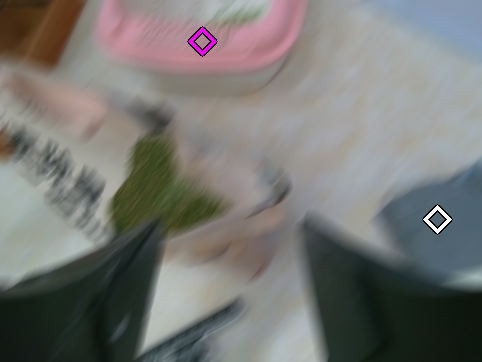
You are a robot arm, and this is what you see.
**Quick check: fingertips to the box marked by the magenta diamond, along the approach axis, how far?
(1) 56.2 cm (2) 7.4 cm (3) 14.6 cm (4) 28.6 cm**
4

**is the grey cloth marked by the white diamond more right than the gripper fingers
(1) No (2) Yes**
2

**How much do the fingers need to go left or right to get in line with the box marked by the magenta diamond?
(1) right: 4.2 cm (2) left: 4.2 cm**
2

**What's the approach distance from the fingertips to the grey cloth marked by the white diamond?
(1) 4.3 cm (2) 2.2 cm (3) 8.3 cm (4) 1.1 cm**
3

